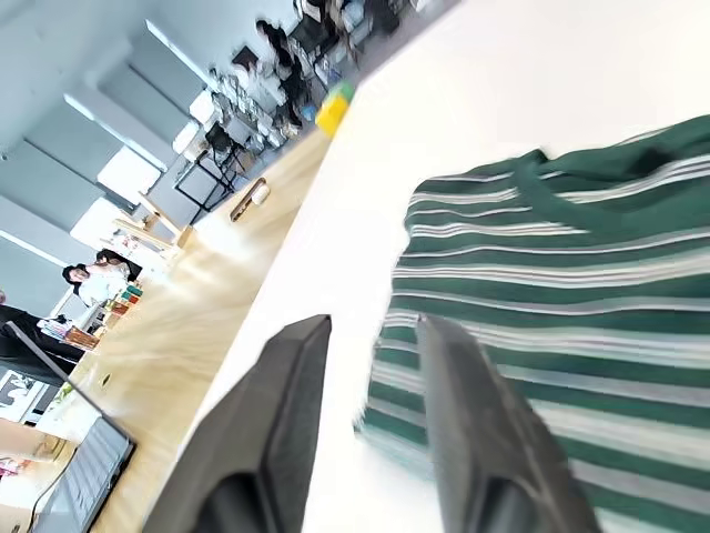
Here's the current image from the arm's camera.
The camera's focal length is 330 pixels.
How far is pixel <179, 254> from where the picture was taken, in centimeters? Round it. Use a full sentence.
The z-distance from the camera to pixel <179, 254> is 107 centimeters.

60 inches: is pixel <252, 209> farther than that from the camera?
nope

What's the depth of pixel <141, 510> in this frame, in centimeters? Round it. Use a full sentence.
The distance from the camera to pixel <141, 510> is 38 centimeters.

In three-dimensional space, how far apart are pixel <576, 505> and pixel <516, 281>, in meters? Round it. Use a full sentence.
Taking depth into account, pixel <576, 505> and pixel <516, 281> are 0.16 meters apart.

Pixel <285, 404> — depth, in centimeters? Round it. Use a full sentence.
The camera is separated from pixel <285, 404> by 6 centimeters.

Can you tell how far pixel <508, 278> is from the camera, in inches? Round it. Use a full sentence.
In this image, the depth of pixel <508, 278> is roughly 8 inches.

